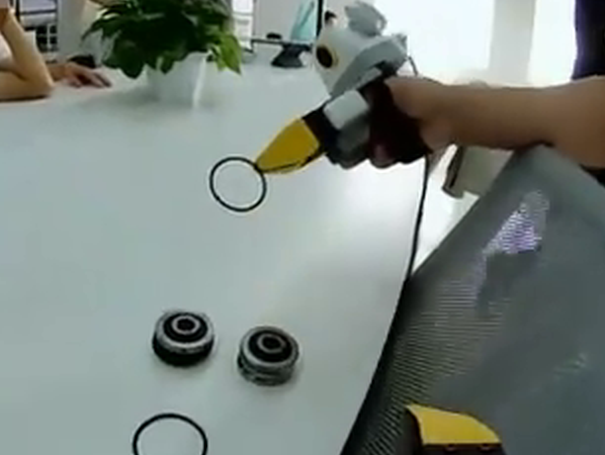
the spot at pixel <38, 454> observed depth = 6.9 inches
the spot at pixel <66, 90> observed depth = 38.5 inches
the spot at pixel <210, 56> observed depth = 36.7 inches
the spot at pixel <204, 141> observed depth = 27.7 inches
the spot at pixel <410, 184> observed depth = 27.0 inches
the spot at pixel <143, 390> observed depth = 9.5 inches
